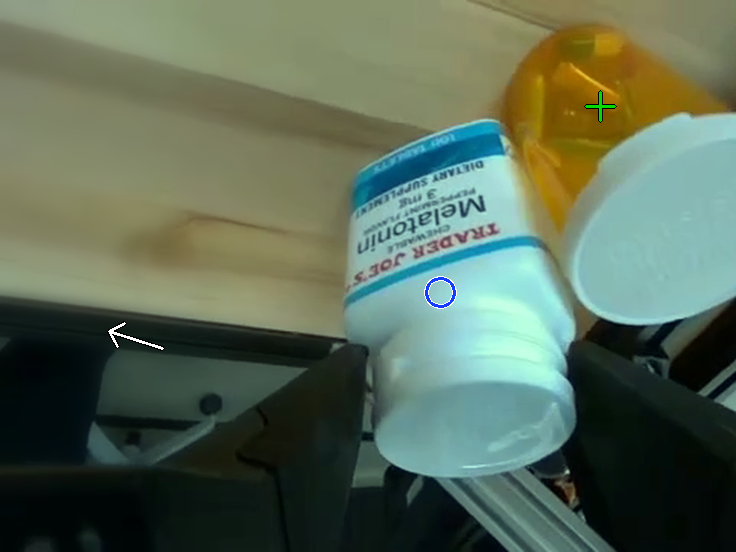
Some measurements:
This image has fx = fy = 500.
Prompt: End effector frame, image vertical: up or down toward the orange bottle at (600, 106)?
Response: Move the hand up.

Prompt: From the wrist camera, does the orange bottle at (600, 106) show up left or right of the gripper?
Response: For the orange bottle at (600, 106), it's right.

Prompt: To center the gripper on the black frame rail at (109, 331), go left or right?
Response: Going by the photo, left.

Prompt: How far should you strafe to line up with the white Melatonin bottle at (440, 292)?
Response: Should be 0.8 centimetres to the left.

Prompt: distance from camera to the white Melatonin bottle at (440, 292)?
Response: Close to 9.9 centimetres.

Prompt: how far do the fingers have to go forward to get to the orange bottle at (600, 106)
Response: About 4.2 centimetres, forward only.

